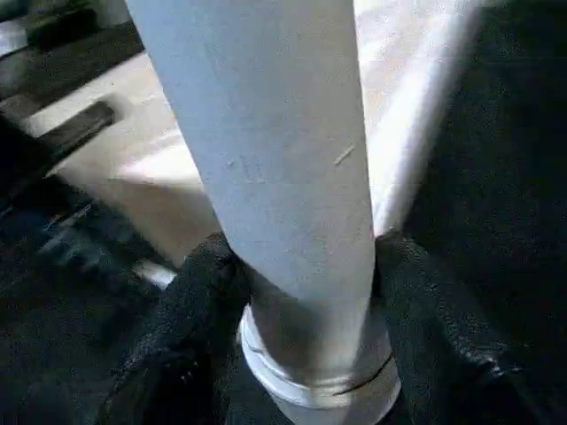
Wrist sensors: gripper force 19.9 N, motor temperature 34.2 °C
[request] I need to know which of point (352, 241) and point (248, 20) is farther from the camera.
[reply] point (352, 241)
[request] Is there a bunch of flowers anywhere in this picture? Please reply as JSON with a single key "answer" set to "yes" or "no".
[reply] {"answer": "no"}
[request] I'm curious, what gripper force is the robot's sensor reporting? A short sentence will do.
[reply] The gripper force is reported as 19.9 N.
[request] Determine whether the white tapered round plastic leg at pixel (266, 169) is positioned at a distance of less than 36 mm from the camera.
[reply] no
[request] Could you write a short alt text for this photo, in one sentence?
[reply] A pale, scuffed, rounded post is held between two dark gripper fingers against a blurry background.
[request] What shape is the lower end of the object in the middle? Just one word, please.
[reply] Round
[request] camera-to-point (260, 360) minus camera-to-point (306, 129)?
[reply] about 44 mm
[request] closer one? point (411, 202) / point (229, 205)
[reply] point (229, 205)
